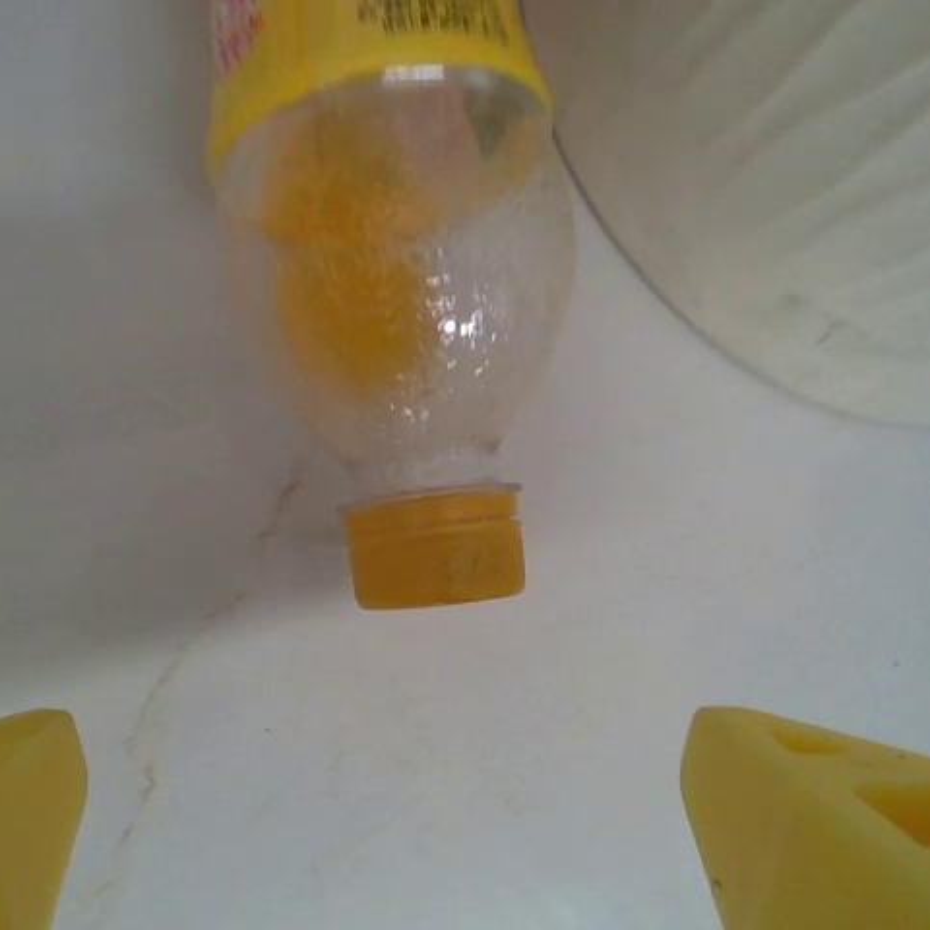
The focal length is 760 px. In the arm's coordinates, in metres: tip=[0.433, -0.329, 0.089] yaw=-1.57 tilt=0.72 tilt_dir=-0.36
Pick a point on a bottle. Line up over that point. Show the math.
Bottle: pixel (390, 179)
Where the gripper would land: (291, 704)
Offset right in the picture: about 0.005 m
Offset up in the picture: about 0.083 m
Picture right, in the arm's axes = (cos(yaw), sin(yaw)) = (cos(-1.57), sin(-1.57)) = (0.001, -1.000)
Picture up, in the arm's axes = (-sin(yaw), cos(yaw)) = (1.000, 0.001)
Move = offset right * picture right + offset up * picture up = 0.005 * (0.001, -1.000) + 0.083 * (1.000, 0.001) = (0.083, -0.005) m
Goal = tip + move = (0.433, -0.329) + (0.083, -0.005) = (0.516, -0.334) m
Length of the move = sqrt(0.083^2 + (-0.005)^2) = 0.083 m
Lined up before the move (within 0.02 m)? 0.083 >= 0.02, so no
